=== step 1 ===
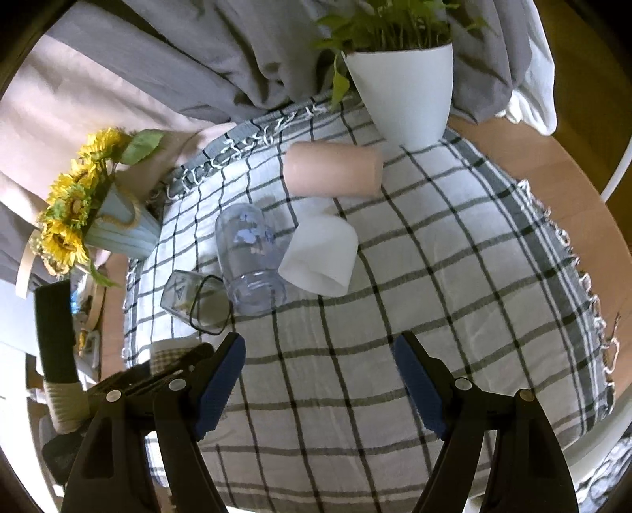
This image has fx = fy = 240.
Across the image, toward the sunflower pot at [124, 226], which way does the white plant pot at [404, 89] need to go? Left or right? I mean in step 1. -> left
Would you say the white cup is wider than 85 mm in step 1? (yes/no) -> no
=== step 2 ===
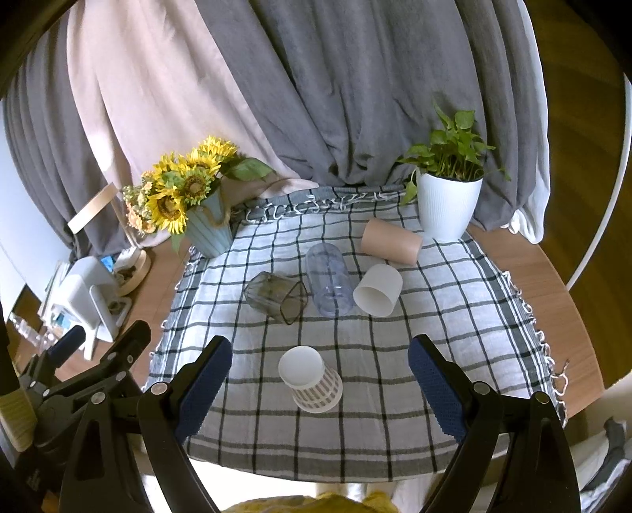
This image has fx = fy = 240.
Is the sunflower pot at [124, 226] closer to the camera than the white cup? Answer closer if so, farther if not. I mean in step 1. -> farther
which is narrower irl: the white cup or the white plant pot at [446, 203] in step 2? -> the white cup
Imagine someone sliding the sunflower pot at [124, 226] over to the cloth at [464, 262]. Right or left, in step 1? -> right
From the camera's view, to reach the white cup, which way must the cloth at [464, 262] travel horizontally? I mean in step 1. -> left
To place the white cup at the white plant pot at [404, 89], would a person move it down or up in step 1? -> up
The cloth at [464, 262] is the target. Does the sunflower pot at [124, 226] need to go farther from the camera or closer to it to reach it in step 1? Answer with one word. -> closer
